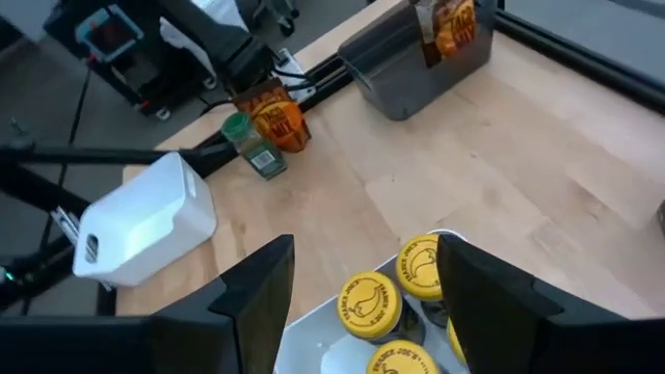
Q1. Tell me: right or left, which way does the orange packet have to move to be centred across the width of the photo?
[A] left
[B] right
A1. A

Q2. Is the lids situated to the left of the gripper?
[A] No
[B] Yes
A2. A

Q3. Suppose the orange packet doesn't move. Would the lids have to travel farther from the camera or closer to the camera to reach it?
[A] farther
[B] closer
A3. A

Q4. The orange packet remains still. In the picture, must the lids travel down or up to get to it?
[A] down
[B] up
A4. B

